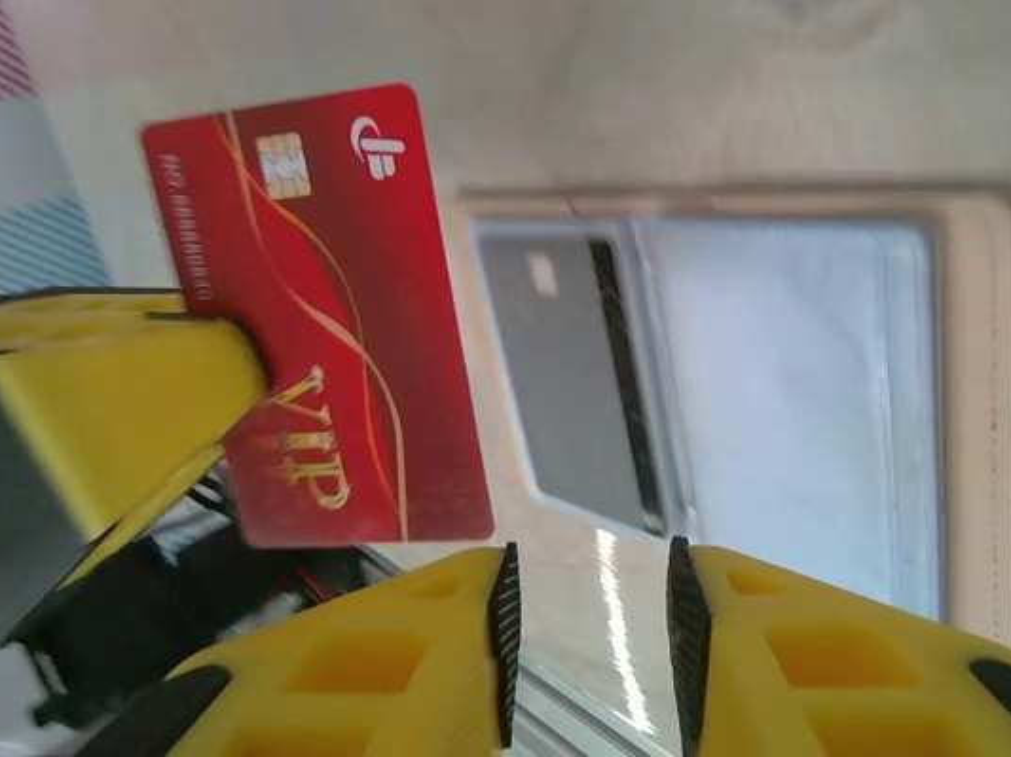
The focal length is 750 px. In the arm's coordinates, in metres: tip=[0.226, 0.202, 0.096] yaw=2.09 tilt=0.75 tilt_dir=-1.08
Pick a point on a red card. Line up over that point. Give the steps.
Red card: at (325, 321)
Going straight down, the gripper lands at: (880, 344)
Offset right in the image ~ -0.071 m
Offset up in the image ~ 0.012 m
Image right, in the arm's axes = (cos(yaw), sin(yaw)) = (cos(2.09), sin(2.09)) = (-0.496, 0.868)
Image up, in the arm's axes = (-sin(yaw), cos(yaw)) = (-0.868, -0.496)
Move = offset right * image right + offset up * image up = -0.071 * (-0.496, 0.868) + 0.012 * (-0.868, -0.496) = (0.025, -0.068) m
Goal = tip + move = (0.226, 0.202) + (0.025, -0.068) = (0.251, 0.134) m
Distance to move = sqrt(0.025**2 + (-0.068)**2) = 0.072 m
Already lined up (within 0.02 m)? 0.072 >= 0.02, so no
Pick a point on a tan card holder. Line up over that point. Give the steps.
Tan card holder: at (979, 397)
Going straight down, the gripper lands at: (880, 344)
Offset right in the image ~ 0.020 m
Offset up in the image ~ -0.006 m
Image right, in the arm's axes = (cos(yaw), sin(yaw)) = (cos(2.09), sin(2.09)) = (-0.496, 0.868)
Image up, in the arm's axes = (-sin(yaw), cos(yaw)) = (-0.868, -0.496)
Move = offset right * image right + offset up * image up = 0.020 * (-0.496, 0.868) + (-0.006) * (-0.868, -0.496) = (-0.005, 0.020) m
Goal = tip + move = (0.226, 0.202) + (-0.005, 0.020) = (0.221, 0.222) m
Distance to move = sqrt((-0.005)**2 + 0.020**2) = 0.021 m
Already lined up (within 0.02 m)? 0.021 >= 0.02, so no
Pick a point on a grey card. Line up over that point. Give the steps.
Grey card: at (552, 376)
Going straight down, the gripper lands at: (880, 344)
Offset right in the image ~ -0.092 m
Offset up in the image ~ -0.043 m
Image right, in the arm's axes = (cos(yaw), sin(yaw)) = (cos(2.09), sin(2.09)) = (-0.496, 0.868)
Image up, in the arm's axes = (-sin(yaw), cos(yaw)) = (-0.868, -0.496)
Move = offset right * image right + offset up * image up = -0.092 * (-0.496, 0.868) + (-0.043) * (-0.868, -0.496) = (0.083, -0.059) m
Goal = tip + move = (0.226, 0.202) + (0.083, -0.059) = (0.309, 0.143) m
Distance to move = sqrt(0.083**2 + (-0.059)**2) = 0.102 m
Already lined up (within 0.02 m)? 0.102 >= 0.02, so no
